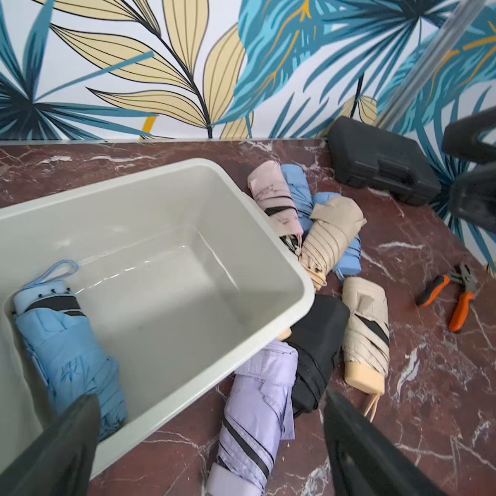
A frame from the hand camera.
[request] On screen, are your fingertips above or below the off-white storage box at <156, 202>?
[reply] below
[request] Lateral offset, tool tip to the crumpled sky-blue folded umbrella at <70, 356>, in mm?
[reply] 138 mm left
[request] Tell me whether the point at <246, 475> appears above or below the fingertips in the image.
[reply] below
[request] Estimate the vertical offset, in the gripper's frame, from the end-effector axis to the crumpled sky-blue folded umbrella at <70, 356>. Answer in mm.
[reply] 128 mm down
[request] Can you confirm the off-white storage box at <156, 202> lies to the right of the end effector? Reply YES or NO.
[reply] NO
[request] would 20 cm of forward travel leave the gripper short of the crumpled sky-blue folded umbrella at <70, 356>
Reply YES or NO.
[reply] NO
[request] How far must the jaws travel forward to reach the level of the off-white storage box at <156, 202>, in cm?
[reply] ~26.4 cm
